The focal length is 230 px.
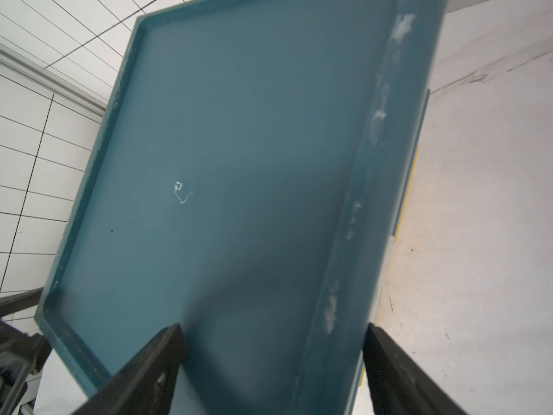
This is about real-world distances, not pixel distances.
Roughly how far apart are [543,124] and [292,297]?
12.34 inches

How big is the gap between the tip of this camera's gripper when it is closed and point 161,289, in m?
0.059

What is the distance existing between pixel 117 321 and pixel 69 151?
2.254 feet

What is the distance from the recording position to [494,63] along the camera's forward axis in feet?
0.851

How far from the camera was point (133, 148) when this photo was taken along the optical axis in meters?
0.149

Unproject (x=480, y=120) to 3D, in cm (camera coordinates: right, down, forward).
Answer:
(22.0, -8.7, 25.4)

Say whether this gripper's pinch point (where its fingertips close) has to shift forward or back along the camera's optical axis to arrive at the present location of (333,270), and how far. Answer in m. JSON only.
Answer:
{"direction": "back", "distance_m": 0.024}

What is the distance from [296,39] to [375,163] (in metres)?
0.065

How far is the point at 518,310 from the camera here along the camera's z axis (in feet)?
0.697

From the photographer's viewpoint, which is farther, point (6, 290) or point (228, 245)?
point (6, 290)

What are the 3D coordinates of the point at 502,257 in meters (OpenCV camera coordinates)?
(0.215, 0.045, 0.224)

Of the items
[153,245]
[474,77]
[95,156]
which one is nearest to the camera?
[153,245]

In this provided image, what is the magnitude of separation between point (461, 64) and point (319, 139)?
0.999 ft

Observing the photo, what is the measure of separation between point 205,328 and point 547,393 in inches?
11.38

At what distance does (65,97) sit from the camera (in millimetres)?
581

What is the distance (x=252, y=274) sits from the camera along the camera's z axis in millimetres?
91

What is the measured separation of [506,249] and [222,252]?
0.895 ft

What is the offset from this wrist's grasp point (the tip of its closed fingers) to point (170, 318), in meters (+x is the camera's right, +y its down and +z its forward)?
(-0.048, -0.003, 0.011)

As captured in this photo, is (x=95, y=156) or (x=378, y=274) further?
(x=95, y=156)

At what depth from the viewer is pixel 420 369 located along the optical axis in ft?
0.232

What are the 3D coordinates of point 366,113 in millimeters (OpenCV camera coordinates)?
(30, -29, 78)

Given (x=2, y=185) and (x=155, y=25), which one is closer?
(x=155, y=25)

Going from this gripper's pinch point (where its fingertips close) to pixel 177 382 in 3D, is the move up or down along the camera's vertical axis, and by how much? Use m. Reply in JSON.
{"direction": "down", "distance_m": 0.018}

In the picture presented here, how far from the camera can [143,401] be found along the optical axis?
68 millimetres

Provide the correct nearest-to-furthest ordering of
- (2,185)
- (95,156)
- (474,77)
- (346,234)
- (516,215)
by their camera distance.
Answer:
1. (346,234)
2. (95,156)
3. (516,215)
4. (474,77)
5. (2,185)

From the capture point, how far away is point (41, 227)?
0.560 m

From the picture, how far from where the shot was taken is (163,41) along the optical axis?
154mm
